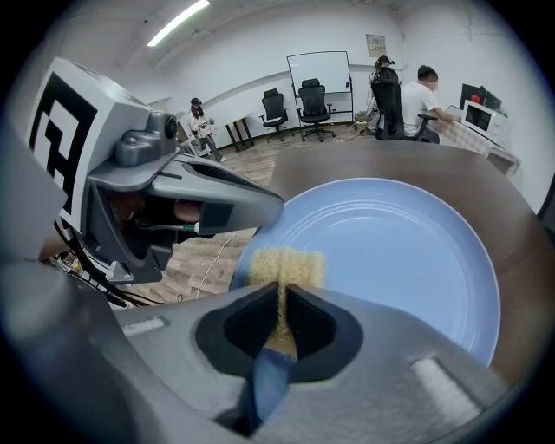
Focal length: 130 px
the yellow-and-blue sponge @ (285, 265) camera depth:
11.4cm
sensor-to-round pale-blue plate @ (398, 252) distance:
10.9cm
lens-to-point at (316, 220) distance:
15.2cm
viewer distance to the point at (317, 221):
15.2cm
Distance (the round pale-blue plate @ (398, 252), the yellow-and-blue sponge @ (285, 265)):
12.0cm
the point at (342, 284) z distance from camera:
10.9cm
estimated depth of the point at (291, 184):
23.6cm
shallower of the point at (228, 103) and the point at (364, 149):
the point at (364, 149)
